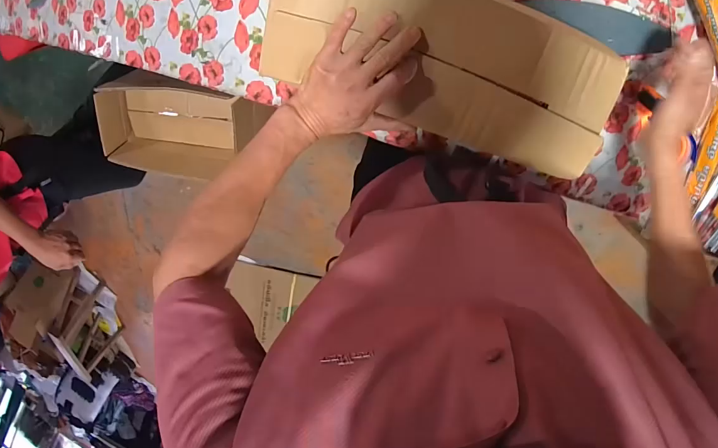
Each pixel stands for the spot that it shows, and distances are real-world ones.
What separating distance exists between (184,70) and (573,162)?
0.596 m

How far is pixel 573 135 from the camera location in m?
0.394

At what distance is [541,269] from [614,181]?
16.17 inches

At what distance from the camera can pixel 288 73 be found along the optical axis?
0.414 m

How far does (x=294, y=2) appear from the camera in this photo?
0.360 m

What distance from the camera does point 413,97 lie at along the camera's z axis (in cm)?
41.1

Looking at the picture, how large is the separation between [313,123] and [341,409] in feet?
0.992

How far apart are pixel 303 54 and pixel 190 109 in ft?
1.930

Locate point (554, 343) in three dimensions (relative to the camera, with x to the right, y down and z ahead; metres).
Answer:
(0.124, 0.083, 0.223)

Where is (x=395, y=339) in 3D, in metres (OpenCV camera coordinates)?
(0.022, 0.079, 0.257)

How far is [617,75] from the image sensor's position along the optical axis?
13.59 inches

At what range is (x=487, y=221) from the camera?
0.314m

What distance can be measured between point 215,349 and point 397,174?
35.2cm

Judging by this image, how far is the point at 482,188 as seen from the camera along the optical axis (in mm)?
461

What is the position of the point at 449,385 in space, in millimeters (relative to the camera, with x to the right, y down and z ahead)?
(50, 99, 215)

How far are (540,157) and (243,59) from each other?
1.456ft

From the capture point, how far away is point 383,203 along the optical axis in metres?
0.491

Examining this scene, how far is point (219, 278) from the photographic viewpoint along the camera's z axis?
345mm
